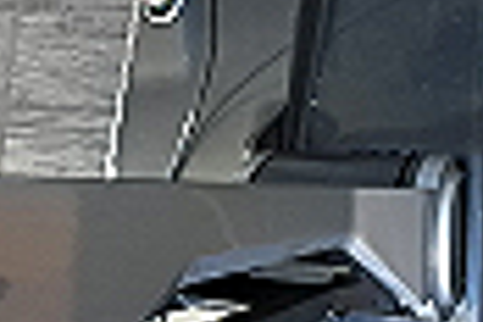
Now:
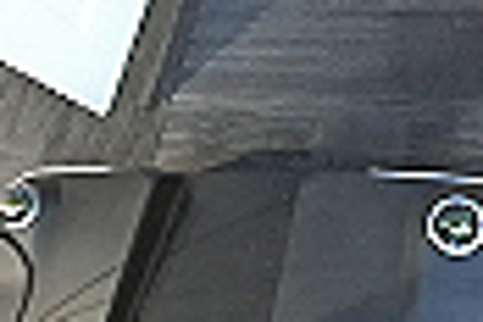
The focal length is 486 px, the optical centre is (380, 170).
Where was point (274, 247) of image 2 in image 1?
[459, 2]
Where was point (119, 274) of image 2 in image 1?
[291, 52]
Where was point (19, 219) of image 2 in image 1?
[163, 12]
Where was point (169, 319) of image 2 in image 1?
[352, 92]
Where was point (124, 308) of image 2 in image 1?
[302, 86]
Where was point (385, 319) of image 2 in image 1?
out of view
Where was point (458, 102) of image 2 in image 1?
out of view
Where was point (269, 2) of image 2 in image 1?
out of view
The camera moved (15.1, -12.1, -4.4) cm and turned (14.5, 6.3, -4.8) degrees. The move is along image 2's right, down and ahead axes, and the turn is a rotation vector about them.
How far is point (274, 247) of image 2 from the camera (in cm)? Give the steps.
Same point in image 1: (459, 2)
Lens distortion: small
Without the rotation = (459, 2) rotated by (-14.5, -6.3, 4.8) degrees = (410, 137)
Disparity in x = 410 - 274 = 136 px
Pixels from centre = 410 - 380 = 30 px
Depth = (focal length × move right - pixels from centre × move ahead) / disparity = (486 × 15.1 - 30 × (-4.4)) / 136 = (7338.6 - (-132)) / 136 = 7470.6 / 136 = 54.9 cm
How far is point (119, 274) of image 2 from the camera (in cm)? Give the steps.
Same point in image 1: (291, 52)
Lens distortion: small
Without the rotation = (291, 52) rotated by (-14.5, -6.3, 4.8) degrees = (243, 167)
Disparity in x = 243 - 119 = 124 px
Pixels from centre = 243 - 380 = -137 px
Depth = (focal length × move right - pixels from centre × move ahead) / disparity = (486 × 15.1 - (-137) × (-4.4)) / 124 = (7338.6 - 602.8) / 124 = 6735.8 / 124 = 54.3 cm
